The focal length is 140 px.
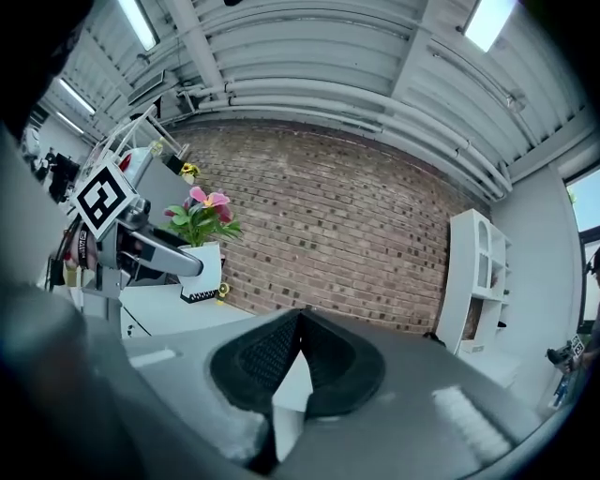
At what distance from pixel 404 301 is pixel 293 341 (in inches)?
46.97

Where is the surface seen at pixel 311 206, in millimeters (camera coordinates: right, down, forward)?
(84, -239, 1043)

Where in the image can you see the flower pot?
[212,262]

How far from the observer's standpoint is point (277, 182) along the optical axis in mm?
1093

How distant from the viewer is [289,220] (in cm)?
102.5

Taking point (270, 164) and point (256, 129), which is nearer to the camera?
point (270, 164)

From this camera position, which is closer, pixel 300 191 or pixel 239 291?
pixel 239 291

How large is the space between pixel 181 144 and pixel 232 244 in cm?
160.2

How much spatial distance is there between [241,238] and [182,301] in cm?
57.6

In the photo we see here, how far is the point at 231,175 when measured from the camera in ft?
3.693

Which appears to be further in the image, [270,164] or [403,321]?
[270,164]

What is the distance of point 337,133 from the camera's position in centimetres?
120.6

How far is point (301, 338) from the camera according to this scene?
101mm

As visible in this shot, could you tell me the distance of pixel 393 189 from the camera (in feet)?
3.498

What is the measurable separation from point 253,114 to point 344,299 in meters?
2.065

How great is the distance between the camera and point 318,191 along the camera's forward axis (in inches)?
42.02

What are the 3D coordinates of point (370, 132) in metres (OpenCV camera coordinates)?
(0.734, -1.108, 1.189)

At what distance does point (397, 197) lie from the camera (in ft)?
3.448
